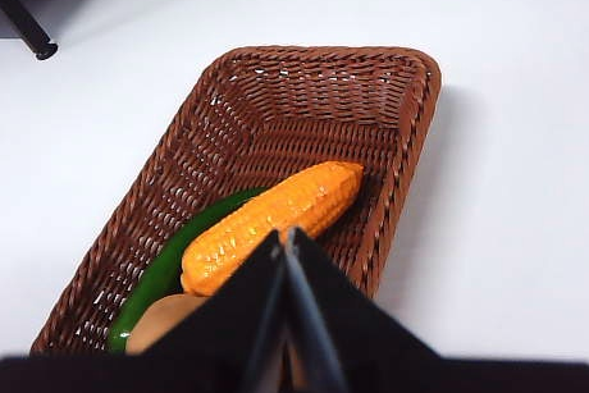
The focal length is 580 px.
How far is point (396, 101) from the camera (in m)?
0.428
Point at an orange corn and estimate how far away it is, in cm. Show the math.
Location: (309, 201)
Edges: (181, 279), (361, 172)
Apparent size = sqrt((361 - 181)^2 + (279 - 172)^2) = 209 px
True size ≈ 13.5 cm
Distance from the camera = focal length * true size / apparent size = 580 * 13.5 / 209 = 37.5 cm
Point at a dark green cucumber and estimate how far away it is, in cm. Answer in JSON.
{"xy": [158, 282], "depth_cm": 37.0}
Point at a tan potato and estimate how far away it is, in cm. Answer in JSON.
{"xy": [169, 310], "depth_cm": 33.6}
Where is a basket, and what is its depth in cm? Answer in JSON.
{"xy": [269, 112], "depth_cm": 48.6}
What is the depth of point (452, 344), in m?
0.336
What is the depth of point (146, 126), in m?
0.553
